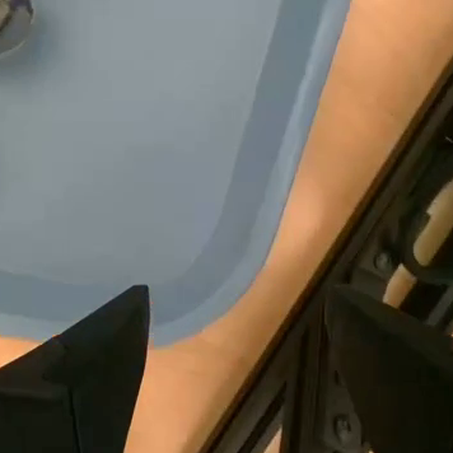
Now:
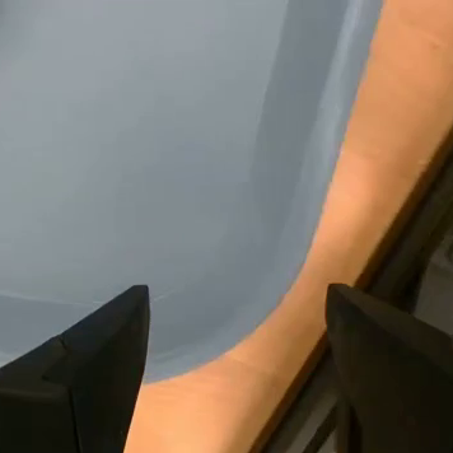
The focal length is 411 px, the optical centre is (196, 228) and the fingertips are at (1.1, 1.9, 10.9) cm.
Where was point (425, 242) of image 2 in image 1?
[358, 250]
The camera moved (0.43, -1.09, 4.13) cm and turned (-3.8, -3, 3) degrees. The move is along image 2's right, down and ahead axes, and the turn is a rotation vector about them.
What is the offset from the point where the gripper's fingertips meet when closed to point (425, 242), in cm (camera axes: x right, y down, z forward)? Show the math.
In image 1: (358, 250)
Lens distortion: small
Without the rotation = (358, 250) rotated by (3.8, 3, -3) degrees = (384, 214)
Parallax in x = 384 − 425 = -41 px
Pixels from centre = 384 − 196 = 188 px
Depth = (focal length × move right − pixels from centre × move ahead) ÷ parallax = (411 × 0.43 − 188 × 4.13) ÷ (-41) = (176.73 − 776.44) ÷ (-41) = -599.71 ÷ (-41) = 14.6 cm
Right of the camera = (x − centre x) × depth ÷ focal length = (425 − 196) × 14.6 ÷ 411 = 8.1 cm
Down from the camera = (y − centre y) × depth ÷ focal length = (242 − 228) × 14.6 ÷ 411 = 0.5 cm
Offset = (right, down, depth) − fingertips = (8.1, 0.5, 14.6) − (1.1, 1.9, 10.9) = (7.0, -1.4, 3.7) cm
Between the fingers? no
